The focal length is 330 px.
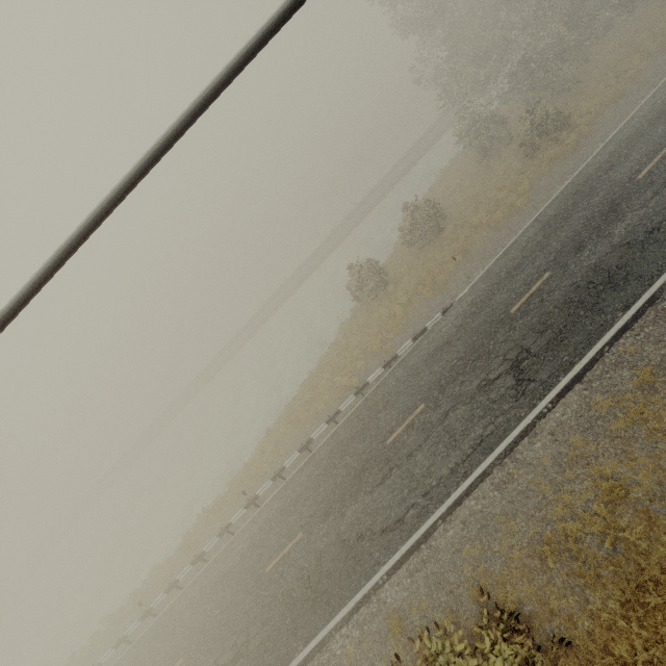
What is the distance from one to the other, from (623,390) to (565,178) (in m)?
13.4

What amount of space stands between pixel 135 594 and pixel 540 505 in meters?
24.3

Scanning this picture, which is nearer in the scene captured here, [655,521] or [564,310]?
[655,521]

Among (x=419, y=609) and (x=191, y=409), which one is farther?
(x=191, y=409)

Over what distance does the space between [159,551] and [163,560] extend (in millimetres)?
3852

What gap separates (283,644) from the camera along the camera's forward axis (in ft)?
37.0

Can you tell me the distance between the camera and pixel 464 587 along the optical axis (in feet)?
29.1

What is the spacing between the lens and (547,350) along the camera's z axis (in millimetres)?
11406

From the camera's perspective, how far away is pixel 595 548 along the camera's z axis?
758 cm

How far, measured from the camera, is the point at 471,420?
461 inches

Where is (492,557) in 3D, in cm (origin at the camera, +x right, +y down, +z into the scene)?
(425, 596, 885)

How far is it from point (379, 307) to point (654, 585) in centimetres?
1737

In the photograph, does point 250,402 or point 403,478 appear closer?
point 403,478

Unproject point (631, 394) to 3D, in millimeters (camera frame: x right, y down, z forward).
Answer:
(7988, 1659, 8922)

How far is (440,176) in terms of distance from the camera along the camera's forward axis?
31172 mm

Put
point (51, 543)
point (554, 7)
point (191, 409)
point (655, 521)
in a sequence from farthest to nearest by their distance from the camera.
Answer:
1. point (51, 543)
2. point (191, 409)
3. point (554, 7)
4. point (655, 521)

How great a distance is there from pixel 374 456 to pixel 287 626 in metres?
6.47

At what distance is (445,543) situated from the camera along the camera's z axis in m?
9.91

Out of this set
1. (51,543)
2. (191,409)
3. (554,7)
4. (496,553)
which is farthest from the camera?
(51,543)
